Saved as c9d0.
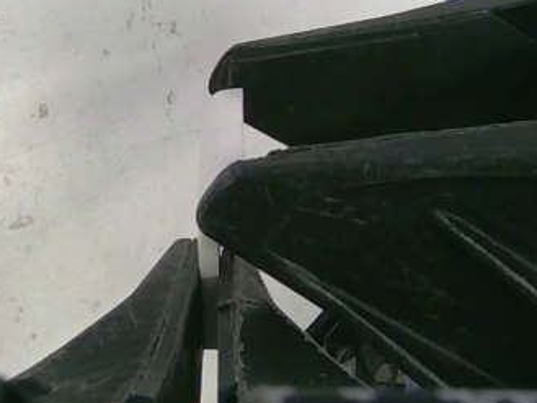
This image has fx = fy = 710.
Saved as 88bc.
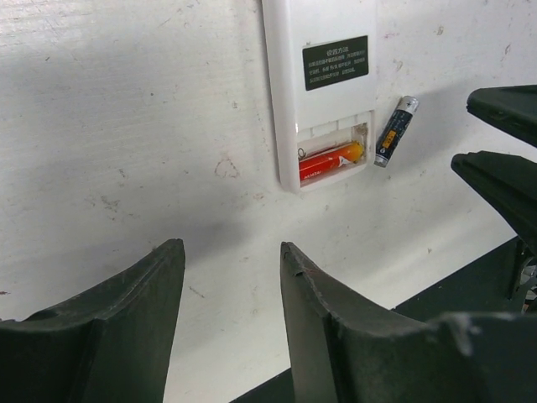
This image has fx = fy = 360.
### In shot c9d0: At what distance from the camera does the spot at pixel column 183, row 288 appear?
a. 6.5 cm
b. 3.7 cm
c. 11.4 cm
c

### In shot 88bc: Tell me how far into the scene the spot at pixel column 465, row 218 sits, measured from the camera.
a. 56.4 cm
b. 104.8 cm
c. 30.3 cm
c

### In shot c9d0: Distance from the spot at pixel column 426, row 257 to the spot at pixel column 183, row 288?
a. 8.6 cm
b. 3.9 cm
b

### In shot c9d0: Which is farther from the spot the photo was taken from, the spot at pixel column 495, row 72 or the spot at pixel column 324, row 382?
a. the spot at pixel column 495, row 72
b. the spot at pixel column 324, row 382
a

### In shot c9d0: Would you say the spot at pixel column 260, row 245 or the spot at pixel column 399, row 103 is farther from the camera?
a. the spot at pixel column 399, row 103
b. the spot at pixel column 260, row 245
a

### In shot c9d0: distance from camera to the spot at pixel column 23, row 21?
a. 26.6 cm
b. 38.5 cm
a

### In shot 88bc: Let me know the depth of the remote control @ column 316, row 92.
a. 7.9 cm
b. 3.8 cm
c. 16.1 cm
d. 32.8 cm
c

